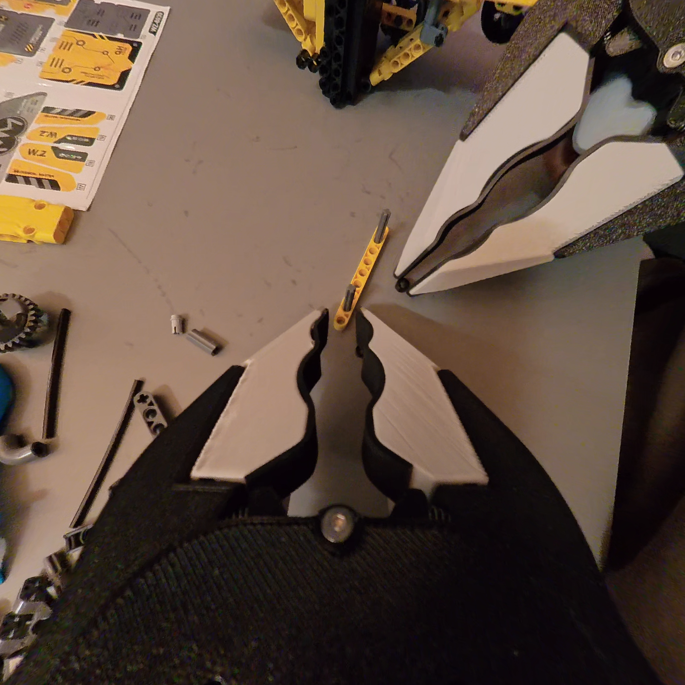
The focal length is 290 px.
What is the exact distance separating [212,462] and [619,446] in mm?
204

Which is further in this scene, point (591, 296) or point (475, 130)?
point (591, 296)

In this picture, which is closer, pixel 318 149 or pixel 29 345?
pixel 29 345

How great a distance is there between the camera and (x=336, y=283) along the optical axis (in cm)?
17.0

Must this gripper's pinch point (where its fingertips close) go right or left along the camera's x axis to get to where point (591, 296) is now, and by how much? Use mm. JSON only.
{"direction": "right", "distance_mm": 158}

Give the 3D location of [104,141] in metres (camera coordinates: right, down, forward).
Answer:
(-0.152, -0.128, 0.183)

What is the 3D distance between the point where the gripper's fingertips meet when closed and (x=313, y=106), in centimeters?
16.7

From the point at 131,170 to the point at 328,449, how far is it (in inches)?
8.19

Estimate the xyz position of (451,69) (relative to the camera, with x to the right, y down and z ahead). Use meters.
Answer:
(0.088, -0.219, 0.231)

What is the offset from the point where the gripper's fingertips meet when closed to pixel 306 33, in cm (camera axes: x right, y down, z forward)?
(-2.4, -19.3, 4.1)

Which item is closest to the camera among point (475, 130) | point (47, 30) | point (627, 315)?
point (475, 130)

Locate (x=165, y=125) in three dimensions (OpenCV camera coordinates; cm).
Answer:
(-11.8, -14.4, 19.2)

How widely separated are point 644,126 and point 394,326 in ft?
0.410

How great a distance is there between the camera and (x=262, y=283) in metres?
0.167

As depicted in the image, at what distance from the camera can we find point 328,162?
19.5 cm

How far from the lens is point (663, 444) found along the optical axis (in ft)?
0.486

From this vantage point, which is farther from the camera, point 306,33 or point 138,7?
point 138,7

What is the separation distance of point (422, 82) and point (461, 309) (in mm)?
190

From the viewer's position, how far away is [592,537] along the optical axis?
5.60 inches

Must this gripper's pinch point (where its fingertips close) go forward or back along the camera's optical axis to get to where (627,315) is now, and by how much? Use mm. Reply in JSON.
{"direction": "forward", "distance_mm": 27}

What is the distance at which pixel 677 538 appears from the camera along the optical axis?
0.123 meters

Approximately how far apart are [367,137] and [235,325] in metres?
0.163

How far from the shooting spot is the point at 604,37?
98mm

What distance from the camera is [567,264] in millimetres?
187

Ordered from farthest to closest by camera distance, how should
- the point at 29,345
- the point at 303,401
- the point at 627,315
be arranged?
the point at 627,315 > the point at 29,345 > the point at 303,401

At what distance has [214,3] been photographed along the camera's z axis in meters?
0.229

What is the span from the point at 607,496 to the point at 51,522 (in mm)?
265
